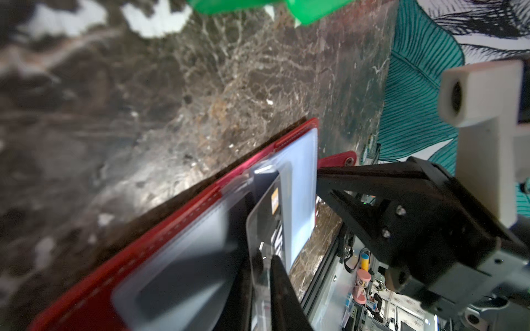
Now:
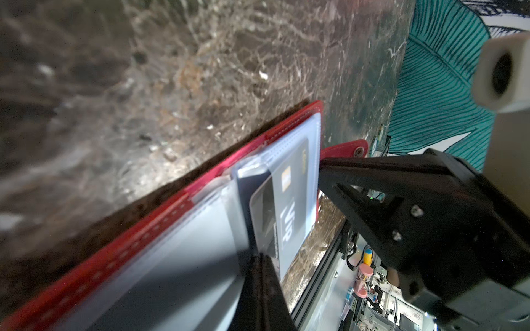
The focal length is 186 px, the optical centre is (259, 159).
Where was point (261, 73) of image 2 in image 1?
[268, 100]
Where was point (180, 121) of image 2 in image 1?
[211, 143]
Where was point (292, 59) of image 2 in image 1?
[291, 86]
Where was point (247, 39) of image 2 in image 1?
[258, 76]
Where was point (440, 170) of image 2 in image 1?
[418, 174]
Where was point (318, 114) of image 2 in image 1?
[315, 129]
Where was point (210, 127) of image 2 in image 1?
[231, 145]
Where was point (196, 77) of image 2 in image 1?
[222, 109]
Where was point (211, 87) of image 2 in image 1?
[232, 115]
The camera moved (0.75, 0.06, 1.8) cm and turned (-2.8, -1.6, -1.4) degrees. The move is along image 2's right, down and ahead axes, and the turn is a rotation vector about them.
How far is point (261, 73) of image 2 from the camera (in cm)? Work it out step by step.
Match in image 1: (268, 100)
Lens distortion: small
Without the rotation = (268, 100) rotated by (2.8, 1.6, 1.4) degrees = (275, 90)
Shift in y = 90 - 73 = 17 px
Pixels from centre = 90 - 159 = -69 px
Depth = (focal length × move down - pixels from centre × move ahead) / shift = (186 × 0.06 - (-69) × 1.8) / 17 = (11.16 - (-124.2)) / 17 = 135.36 / 17 = 8.0 cm
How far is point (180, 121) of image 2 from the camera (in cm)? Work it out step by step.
Match in image 1: (211, 143)
Lens distortion: small
Without the rotation = (211, 143) rotated by (2.8, 1.6, 1.4) degrees = (217, 133)
Shift in x = 217 - 180 = 37 px
Pixels from centre = 217 - 259 = -42 px
Depth = (focal length × move right - pixels from centre × move ahead) / shift = (186 × 0.75 - (-42) × 1.8) / 37 = (139.5 - (-75.6)) / 37 = 215.1 / 37 = 5.8 cm
